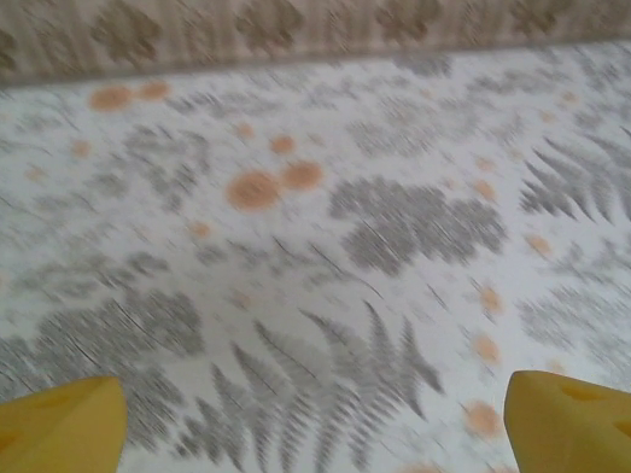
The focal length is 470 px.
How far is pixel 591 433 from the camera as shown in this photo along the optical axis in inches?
2.79

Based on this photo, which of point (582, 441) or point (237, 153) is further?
point (237, 153)

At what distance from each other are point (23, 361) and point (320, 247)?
0.666ft

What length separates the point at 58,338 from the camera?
0.971ft

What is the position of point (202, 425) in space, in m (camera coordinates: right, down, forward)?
(-0.064, 0.107, 0.267)

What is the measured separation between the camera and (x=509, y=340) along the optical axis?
0.297 m

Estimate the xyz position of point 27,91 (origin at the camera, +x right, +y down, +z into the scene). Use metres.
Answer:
(-0.278, -0.140, 0.439)

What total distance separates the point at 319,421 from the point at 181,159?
23.4 cm

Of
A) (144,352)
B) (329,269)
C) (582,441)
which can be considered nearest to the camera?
(582,441)

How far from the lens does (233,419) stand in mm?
269

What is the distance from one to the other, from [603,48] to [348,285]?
1.273 ft

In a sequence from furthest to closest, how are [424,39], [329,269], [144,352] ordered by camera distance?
[424,39] > [329,269] > [144,352]

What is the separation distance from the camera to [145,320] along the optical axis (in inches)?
11.95

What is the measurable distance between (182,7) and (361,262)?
30.7 centimetres

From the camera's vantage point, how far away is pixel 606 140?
0.401 m

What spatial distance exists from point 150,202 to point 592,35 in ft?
1.637

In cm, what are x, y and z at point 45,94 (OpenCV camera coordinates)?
(-25.7, -13.5, 43.5)

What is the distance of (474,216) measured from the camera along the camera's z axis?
13.91 inches

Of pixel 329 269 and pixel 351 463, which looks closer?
pixel 351 463

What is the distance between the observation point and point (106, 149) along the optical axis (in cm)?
39.3

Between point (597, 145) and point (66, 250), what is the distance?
0.432 metres

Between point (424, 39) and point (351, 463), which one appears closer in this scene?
point (351, 463)

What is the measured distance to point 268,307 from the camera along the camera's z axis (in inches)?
12.20
